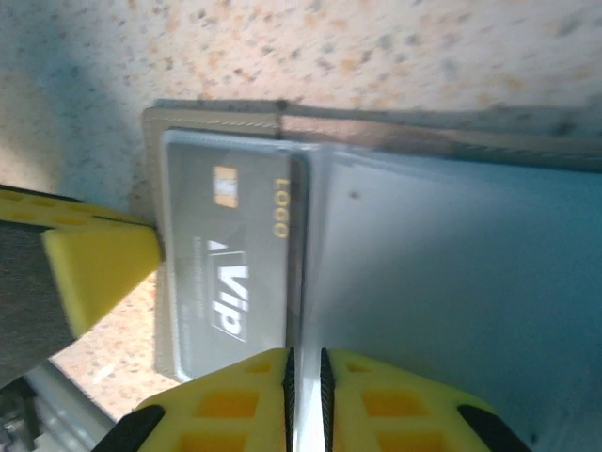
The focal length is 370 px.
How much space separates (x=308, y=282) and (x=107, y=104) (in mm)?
106

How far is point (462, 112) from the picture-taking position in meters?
0.07

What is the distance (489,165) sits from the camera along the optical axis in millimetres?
73

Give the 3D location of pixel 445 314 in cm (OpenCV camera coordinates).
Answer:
(3.2, 1.9, 8.3)

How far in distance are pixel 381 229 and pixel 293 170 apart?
0.089 feet

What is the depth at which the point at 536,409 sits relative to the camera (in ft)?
0.25

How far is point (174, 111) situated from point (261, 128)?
0.04 m

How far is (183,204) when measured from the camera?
0.400ft

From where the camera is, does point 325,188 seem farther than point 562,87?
Yes

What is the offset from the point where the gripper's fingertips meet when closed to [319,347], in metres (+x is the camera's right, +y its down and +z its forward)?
(0.003, -0.001, 0.013)

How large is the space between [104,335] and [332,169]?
0.544 ft

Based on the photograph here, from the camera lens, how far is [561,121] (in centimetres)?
6.5

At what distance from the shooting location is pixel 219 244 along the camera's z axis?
11.5cm

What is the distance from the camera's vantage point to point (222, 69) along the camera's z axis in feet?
0.34

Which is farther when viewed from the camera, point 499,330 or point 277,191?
point 277,191

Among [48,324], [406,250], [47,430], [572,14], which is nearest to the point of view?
[572,14]

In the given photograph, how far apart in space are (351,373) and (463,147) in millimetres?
52

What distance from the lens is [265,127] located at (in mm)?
100

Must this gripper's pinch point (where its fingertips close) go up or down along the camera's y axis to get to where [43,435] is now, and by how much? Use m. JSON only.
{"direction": "down", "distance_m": 0.135}

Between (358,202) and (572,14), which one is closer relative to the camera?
(572,14)

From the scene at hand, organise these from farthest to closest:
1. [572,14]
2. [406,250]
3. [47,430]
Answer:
1. [47,430]
2. [406,250]
3. [572,14]

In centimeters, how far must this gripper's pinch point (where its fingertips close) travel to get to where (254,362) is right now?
1.7

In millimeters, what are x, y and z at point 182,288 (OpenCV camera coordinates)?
(-43, 21, 132)

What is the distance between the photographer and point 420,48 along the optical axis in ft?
0.25

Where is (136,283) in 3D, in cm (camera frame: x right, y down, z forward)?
(-5.8, 1.9, 12.8)

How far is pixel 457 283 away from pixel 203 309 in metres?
0.08

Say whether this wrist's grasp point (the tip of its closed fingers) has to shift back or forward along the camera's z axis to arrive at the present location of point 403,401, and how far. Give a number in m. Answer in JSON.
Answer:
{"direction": "back", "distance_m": 0.022}
